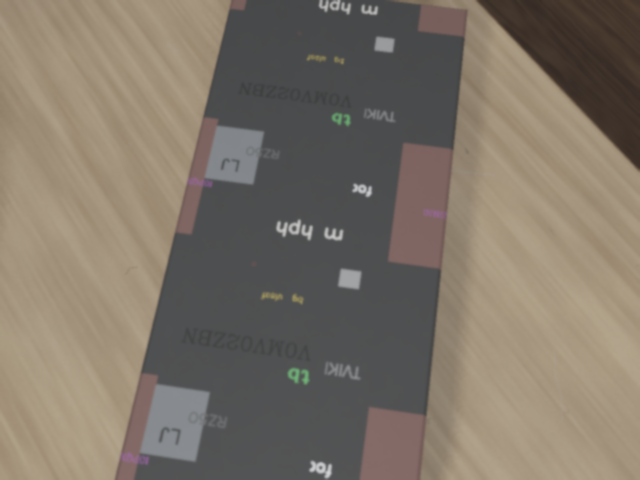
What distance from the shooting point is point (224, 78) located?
215 mm

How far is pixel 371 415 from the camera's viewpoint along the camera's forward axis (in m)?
0.180

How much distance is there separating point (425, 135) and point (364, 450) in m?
0.078

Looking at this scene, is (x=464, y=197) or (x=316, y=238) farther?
(x=464, y=197)

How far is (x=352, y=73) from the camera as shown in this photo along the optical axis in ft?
0.706

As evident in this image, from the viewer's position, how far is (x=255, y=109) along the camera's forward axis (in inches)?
8.31

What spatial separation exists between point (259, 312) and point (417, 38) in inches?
3.31

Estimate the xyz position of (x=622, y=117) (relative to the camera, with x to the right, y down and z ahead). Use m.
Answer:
(0.289, -0.117, 0.814)

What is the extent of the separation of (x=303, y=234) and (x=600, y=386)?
13.5 cm

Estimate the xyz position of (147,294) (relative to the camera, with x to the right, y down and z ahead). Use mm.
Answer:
(-59, 19, 293)

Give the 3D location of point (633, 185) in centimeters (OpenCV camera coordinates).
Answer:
(11.4, -2.0, 30.9)

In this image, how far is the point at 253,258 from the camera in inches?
7.66

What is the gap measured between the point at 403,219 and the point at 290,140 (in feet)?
0.112

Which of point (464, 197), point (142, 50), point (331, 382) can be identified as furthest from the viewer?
point (142, 50)

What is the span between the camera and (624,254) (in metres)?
0.298

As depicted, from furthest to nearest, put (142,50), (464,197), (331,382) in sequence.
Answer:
(142,50) > (464,197) > (331,382)

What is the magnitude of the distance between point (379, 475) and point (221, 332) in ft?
0.150

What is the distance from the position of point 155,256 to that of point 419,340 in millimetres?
138

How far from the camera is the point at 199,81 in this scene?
12.93 inches

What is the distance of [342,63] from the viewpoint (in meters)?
0.217

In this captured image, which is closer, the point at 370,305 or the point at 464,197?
the point at 370,305

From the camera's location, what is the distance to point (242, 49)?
219mm
